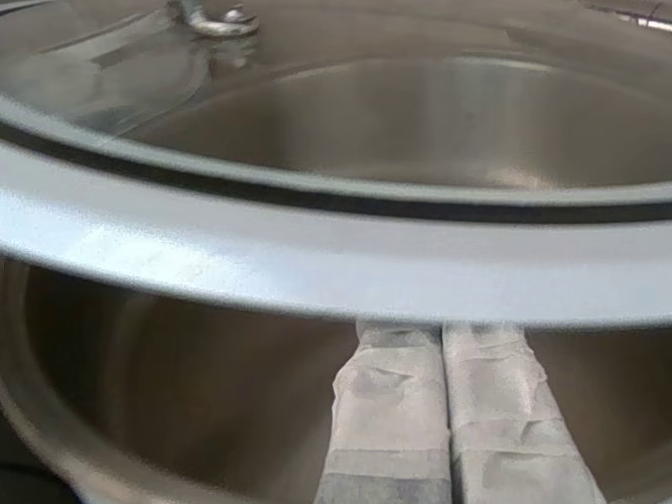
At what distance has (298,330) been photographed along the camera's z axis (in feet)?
1.18

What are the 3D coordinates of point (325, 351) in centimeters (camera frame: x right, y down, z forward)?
(-0.5, 5.4, 34.8)

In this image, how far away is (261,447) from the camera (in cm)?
30.5

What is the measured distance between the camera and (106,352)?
30.4 cm

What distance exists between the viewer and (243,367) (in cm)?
34.0

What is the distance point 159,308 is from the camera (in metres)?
0.34

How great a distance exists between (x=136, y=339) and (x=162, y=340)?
0.045ft

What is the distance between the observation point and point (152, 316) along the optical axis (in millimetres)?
336

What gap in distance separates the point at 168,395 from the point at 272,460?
0.06 meters

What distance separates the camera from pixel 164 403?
310 millimetres

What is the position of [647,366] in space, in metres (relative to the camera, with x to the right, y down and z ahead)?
(0.144, 0.053, 0.287)

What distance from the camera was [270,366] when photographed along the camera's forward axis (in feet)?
1.12

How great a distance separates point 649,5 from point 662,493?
0.31m

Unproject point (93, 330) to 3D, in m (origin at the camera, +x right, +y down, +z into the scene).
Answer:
(-0.110, 0.036, 0.300)

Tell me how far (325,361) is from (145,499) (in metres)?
0.18

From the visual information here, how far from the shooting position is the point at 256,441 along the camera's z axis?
0.31 metres
